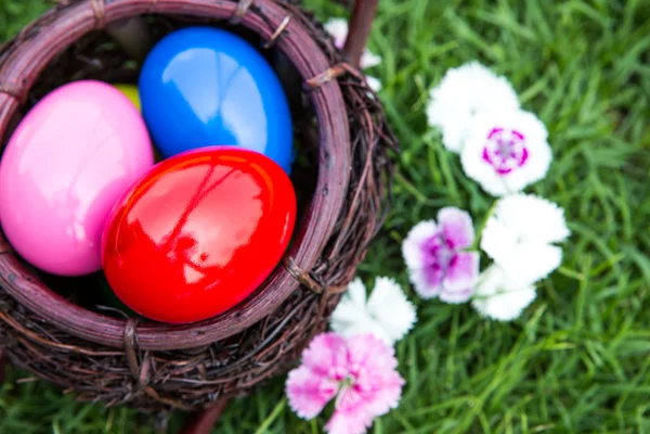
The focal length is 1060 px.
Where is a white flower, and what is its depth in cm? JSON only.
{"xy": [467, 101], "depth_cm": 35.9}
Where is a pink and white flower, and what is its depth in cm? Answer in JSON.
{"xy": [443, 256], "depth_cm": 35.3}
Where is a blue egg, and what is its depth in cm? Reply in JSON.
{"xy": [213, 96], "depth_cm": 31.1}
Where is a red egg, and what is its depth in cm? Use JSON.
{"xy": [199, 233], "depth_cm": 28.9}
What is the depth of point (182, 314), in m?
0.30
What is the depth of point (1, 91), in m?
0.30
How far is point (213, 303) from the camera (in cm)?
29.6
